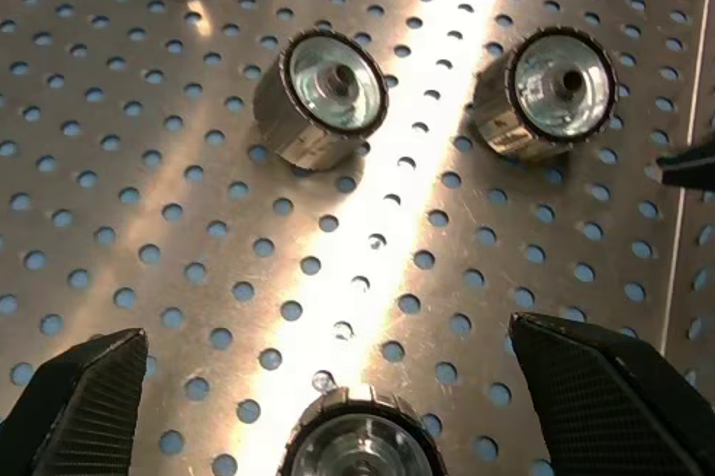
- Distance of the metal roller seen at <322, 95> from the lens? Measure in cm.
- Around 17.2 centimetres.
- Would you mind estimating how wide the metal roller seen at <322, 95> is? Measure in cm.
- Around 4.2 centimetres.
